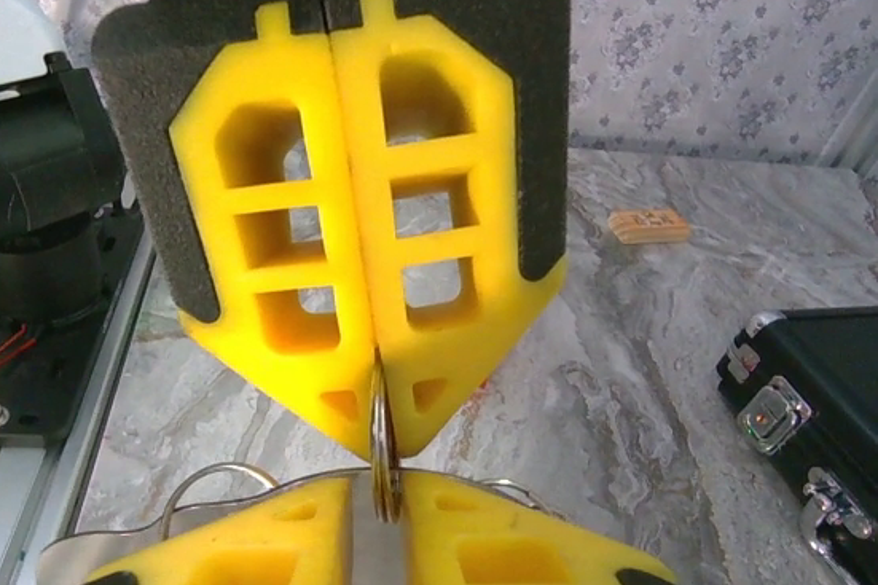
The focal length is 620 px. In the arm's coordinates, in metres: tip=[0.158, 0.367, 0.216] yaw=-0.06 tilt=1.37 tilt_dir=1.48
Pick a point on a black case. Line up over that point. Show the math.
Black case: at (799, 372)
Where the gripper would land: (377, 505)
Offset right in the picture ≈ 0.245 m
Offset up in the picture ≈ 0.173 m
Picture right, in the arm's axes = (cos(yaw), sin(yaw)) = (cos(-0.06), sin(-0.06)) = (0.998, -0.060)
Picture up, in the arm's axes = (-sin(yaw), cos(yaw)) = (0.060, 0.998)
Move = offset right × picture right + offset up × picture up = 0.245 × (0.998, -0.060) + 0.173 × (0.060, 0.998) = (0.255, 0.158) m
New position = tip + move = (0.158, 0.367) + (0.255, 0.158) = (0.413, 0.525) m
Length of the move = √(0.255² + 0.158²) = 0.300 m
Lined up before the move (within 0.02 m)? 0.300 ≥ 0.02, so no
